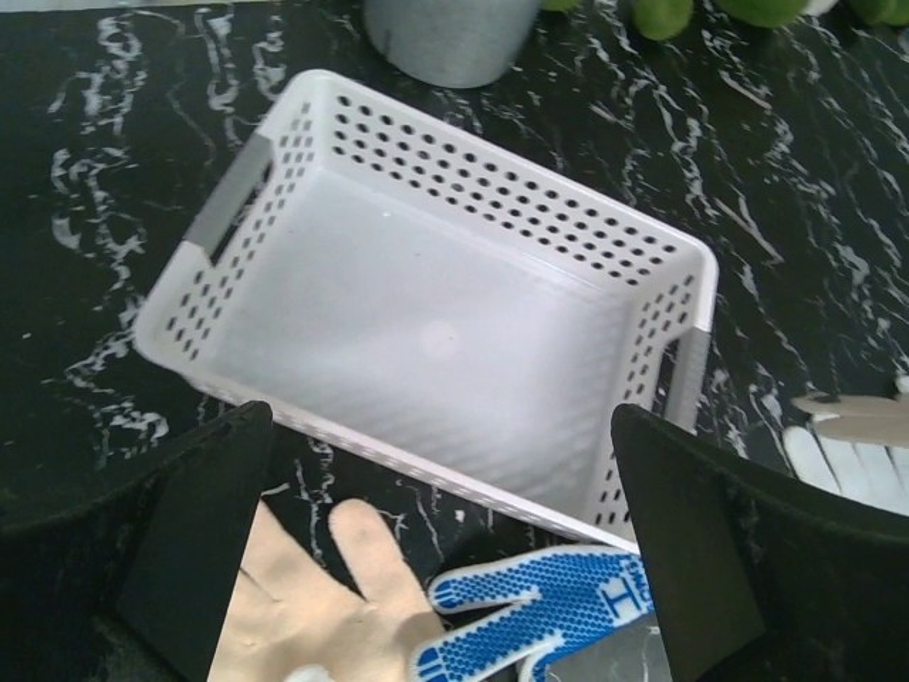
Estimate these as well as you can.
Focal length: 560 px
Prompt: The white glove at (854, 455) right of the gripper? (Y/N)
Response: Y

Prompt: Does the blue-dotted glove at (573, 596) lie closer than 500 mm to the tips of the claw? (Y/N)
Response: Y

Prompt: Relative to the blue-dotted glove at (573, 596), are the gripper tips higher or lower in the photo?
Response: higher

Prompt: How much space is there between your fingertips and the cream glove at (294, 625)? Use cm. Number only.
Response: 22.6

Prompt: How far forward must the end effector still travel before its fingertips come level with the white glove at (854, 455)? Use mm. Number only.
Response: 135

